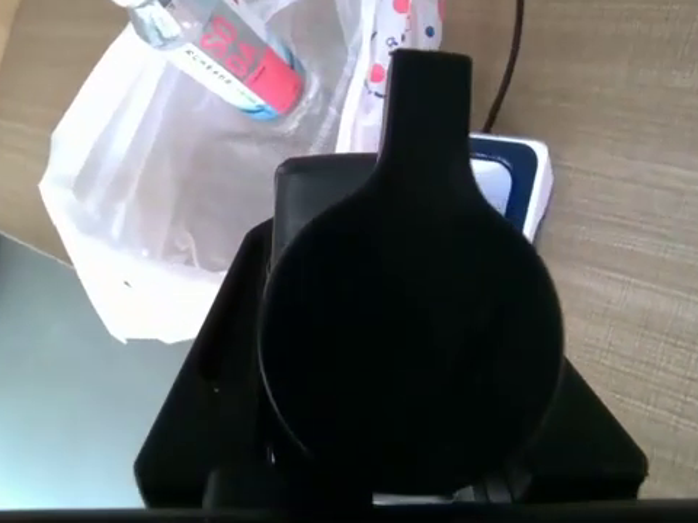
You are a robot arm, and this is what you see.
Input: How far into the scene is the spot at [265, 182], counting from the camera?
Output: Somewhere near 36.5 cm.
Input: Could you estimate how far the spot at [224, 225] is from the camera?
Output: That's 37.1 cm.
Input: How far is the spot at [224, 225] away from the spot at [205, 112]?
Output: Best guess: 9.7 cm.
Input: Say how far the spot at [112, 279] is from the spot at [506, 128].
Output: 31.2 cm
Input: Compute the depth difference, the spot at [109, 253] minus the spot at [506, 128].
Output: 5.1 cm farther.
